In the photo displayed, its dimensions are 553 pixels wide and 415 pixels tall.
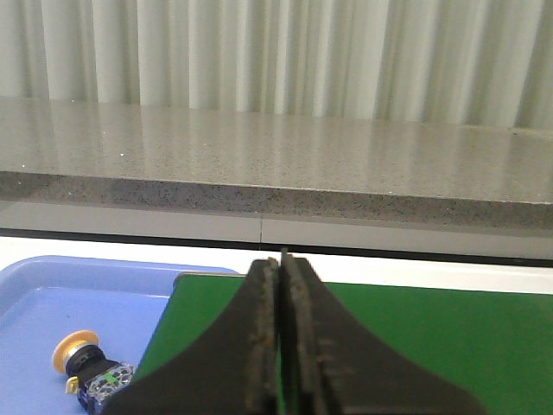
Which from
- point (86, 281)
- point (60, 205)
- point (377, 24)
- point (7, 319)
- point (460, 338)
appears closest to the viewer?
point (460, 338)

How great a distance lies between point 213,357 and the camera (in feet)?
0.228

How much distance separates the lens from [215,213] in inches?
22.62

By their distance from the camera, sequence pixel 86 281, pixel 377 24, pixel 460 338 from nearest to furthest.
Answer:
pixel 460 338 < pixel 86 281 < pixel 377 24

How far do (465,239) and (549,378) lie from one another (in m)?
0.308

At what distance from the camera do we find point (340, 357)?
0.069m

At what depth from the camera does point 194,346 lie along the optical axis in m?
0.074

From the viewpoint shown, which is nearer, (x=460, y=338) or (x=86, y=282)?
(x=460, y=338)

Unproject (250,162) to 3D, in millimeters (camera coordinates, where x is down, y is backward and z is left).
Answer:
(-39, -650, 42)

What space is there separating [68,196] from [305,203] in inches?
12.43

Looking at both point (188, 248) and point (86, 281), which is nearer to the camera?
point (86, 281)

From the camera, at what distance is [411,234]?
579 mm

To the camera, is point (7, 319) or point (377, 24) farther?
point (377, 24)

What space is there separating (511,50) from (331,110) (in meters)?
0.424

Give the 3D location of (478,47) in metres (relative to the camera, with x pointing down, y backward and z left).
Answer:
(-0.321, -0.977, -0.459)

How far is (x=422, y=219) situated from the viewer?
1.850 feet

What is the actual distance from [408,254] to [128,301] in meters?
0.369

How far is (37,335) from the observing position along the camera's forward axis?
400 mm

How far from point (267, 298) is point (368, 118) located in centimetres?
98.0

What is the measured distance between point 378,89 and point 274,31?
280mm

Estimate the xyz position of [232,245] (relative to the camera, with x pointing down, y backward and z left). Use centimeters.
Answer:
(8.1, -59.4, 6.2)

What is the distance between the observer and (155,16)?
0.985m

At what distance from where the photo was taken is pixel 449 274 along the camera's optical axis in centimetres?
54.8
